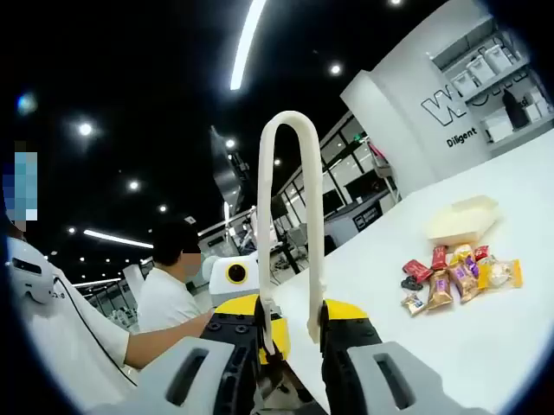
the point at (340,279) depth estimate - 18 inches
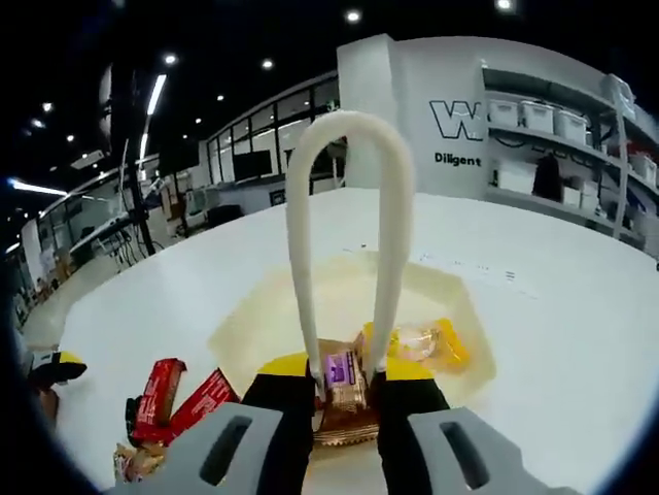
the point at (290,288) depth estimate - 9 inches
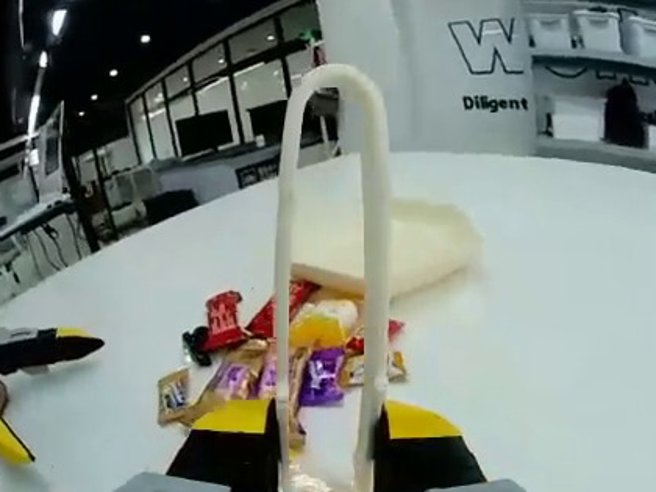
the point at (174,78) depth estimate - 177 inches
